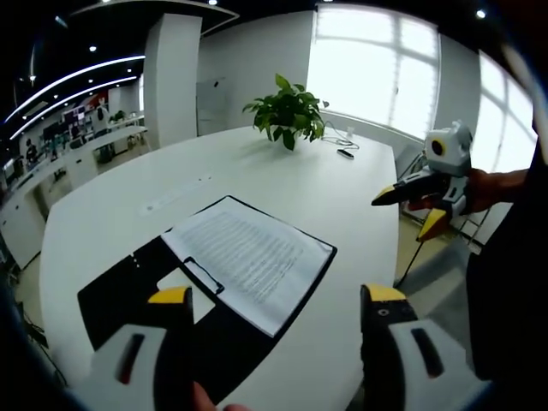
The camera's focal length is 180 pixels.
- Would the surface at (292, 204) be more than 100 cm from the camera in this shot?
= No.
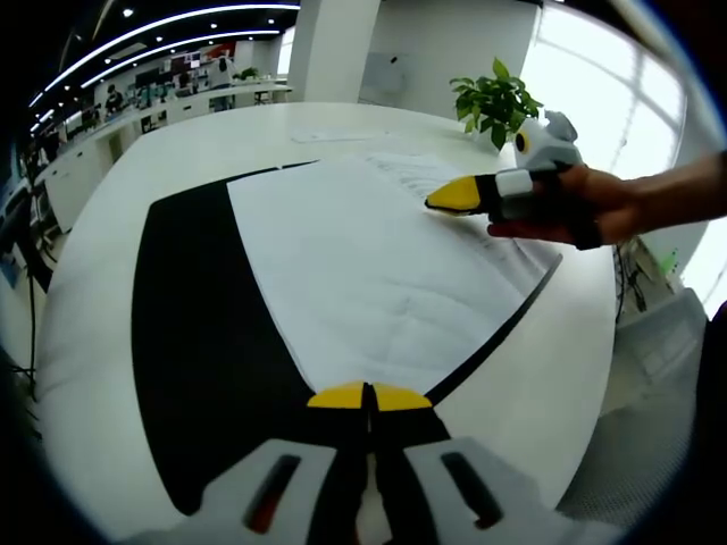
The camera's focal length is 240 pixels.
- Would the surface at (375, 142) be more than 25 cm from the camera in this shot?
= Yes.
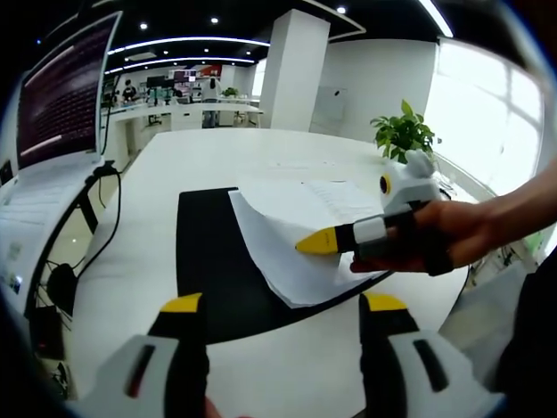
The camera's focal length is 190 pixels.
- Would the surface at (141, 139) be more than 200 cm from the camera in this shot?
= Yes.
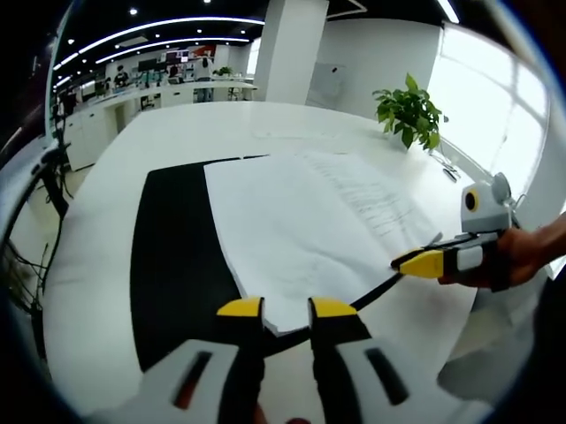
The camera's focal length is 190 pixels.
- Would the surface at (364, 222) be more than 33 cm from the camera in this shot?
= No.
